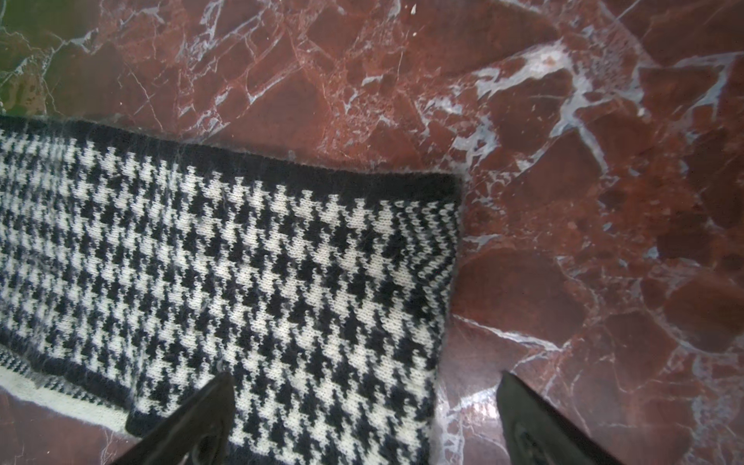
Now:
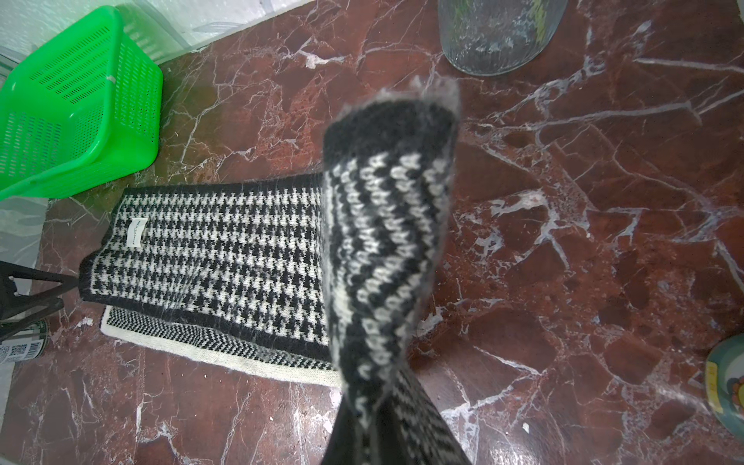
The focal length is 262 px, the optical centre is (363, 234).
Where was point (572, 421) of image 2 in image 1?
[612, 418]
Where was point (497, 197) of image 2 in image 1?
[487, 63]
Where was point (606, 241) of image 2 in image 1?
[671, 118]
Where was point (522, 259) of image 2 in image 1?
[530, 166]
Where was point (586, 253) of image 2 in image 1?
[637, 143]
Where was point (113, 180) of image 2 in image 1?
out of view
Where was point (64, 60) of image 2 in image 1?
out of view
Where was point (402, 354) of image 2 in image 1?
moved
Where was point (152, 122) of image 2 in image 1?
out of view
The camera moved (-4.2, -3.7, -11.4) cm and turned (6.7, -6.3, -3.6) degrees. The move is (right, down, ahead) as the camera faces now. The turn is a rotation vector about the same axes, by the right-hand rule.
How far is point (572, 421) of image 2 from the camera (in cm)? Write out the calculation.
Same point in image 1: (612, 418)
Lens distortion: small, but non-square pixels can throw off triangulation
Depth by eye ≈ 22.6 cm
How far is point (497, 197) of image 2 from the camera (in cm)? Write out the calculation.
Same point in image 1: (487, 63)
Lens distortion: small, but non-square pixels can throw off triangulation
Depth by eye ≈ 27.5 cm
